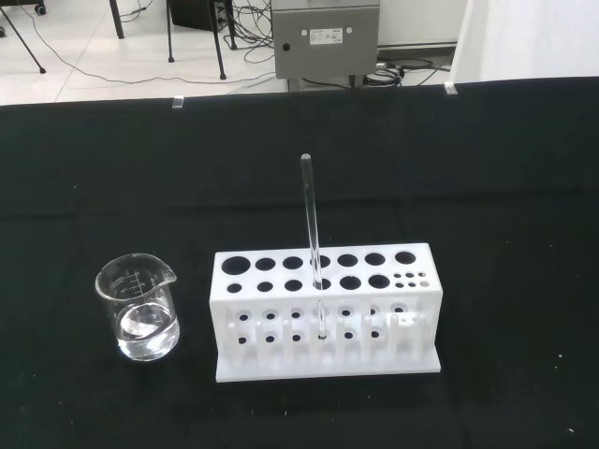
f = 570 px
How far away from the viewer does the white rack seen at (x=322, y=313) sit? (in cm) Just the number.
58.5
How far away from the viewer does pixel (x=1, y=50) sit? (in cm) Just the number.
320.8
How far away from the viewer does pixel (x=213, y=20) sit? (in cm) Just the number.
307.8
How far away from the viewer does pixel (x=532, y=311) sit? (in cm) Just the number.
64.9
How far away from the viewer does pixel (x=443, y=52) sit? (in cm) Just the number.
298.8
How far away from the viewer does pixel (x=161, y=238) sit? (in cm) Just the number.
76.4
